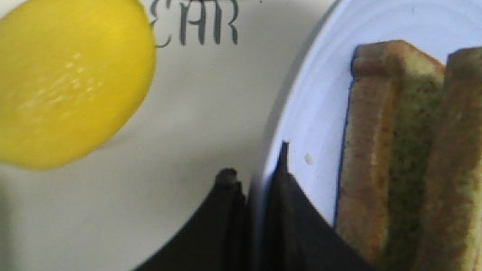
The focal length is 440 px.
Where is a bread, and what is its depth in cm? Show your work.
Pixel: (396, 90)
Opposite edges: (342, 153), (425, 166)
Size in pixels = sqrt((425 - 342)^2 + (166 - 153)^2) = 84 px
Real size ≈ 3.0 cm
Distance from the camera = focal length * real size / size in pixels = 440 * 3.0 / 84 = 15.7 cm
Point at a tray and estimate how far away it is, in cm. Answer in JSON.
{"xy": [55, 235], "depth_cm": 18.4}
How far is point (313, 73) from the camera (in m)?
0.16
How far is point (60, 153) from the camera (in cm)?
16.3
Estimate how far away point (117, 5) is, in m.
0.17
